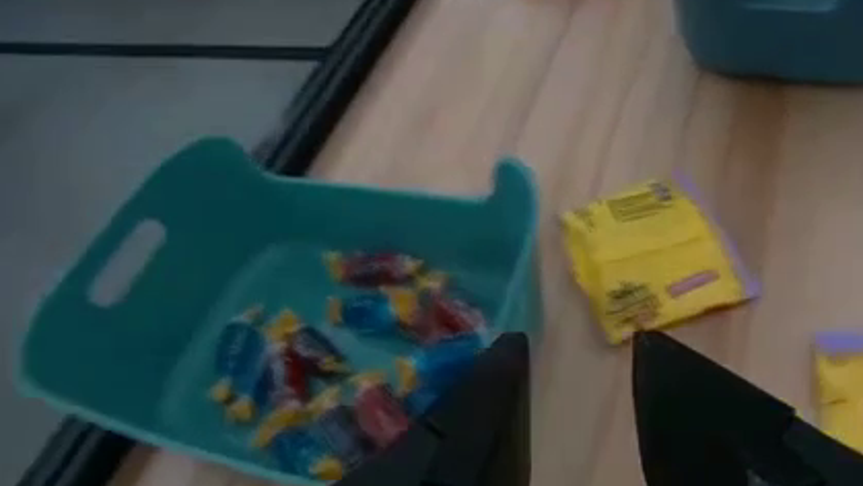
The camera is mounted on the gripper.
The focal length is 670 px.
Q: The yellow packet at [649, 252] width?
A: about 0.072 metres
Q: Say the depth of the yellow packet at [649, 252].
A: about 0.310 metres
